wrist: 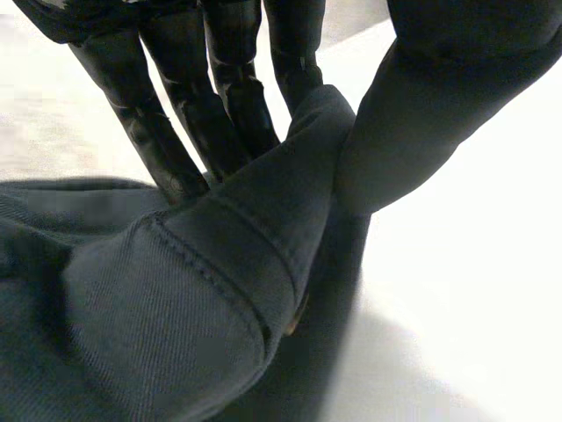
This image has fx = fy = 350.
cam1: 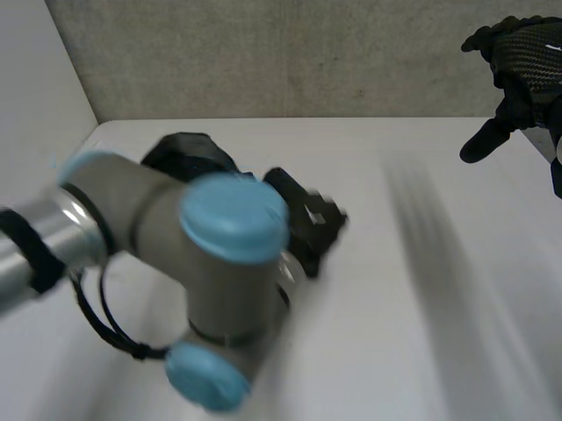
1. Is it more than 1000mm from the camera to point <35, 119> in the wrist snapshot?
Nope.
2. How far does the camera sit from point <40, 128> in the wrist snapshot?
572mm.
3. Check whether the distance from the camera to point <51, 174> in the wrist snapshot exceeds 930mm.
Nope.
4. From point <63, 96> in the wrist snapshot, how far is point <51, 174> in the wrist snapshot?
138mm.
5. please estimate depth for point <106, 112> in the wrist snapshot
638mm.
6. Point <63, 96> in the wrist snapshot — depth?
591mm.
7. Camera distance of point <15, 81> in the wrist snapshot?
550mm.
